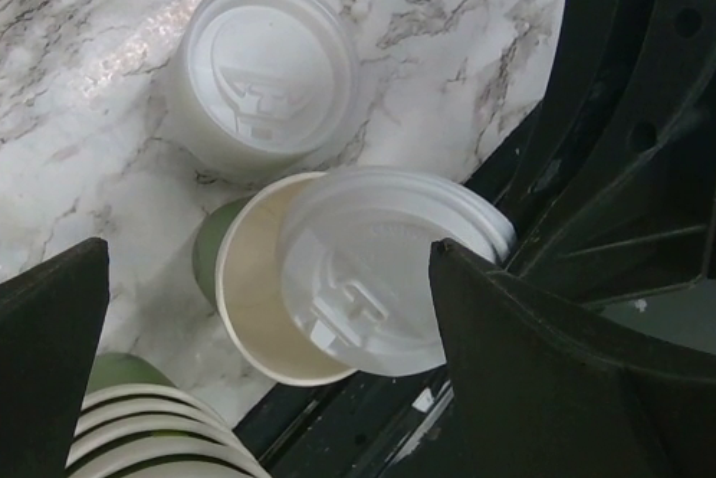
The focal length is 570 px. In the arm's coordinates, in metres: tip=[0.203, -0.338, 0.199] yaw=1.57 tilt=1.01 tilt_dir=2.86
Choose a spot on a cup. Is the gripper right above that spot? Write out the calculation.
Cup: pixel (268, 252)
Spot straight below the gripper: (153, 235)
Gap right in the image ≈ 0.030 m
Gap up in the image ≈ -0.005 m
Image right, in the arm's axes = (cos(yaw), sin(yaw)) = (cos(1.57), sin(1.57)) = (0.001, 1.000)
Image up, in the arm's axes = (-sin(yaw), cos(yaw)) = (-1.000, 0.001)
Move = gap right · image right + gap up · image up = 0.030 · (0.001, 1.000) + (-0.005) · (-1.000, 0.001) = (0.005, 0.030) m
Target = tip + move = (0.203, -0.338) + (0.005, 0.030) = (0.208, -0.308) m
Distance to move = √(0.005² + 0.030²) = 0.030 m
Lined up (within 0.02 m)? 0.030 ≥ 0.02, so no
